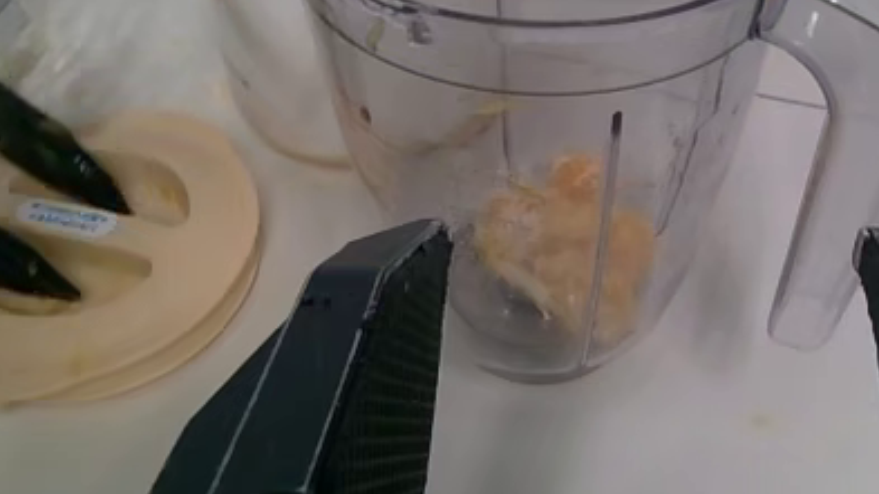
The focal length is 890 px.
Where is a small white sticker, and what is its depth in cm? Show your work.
Position in the image: (86, 222)
Opposite edges: (19, 209), (111, 228)
Span in pixels = sqrt((111 - 19)^2 + (228 - 209)^2) = 94 px
True span: about 3.6 cm
Depth = focal length * true span / span in pixels = 890 * 3.6 / 94 = 34.1 cm
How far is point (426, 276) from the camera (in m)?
0.09
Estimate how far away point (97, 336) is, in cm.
30.6
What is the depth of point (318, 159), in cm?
37.6
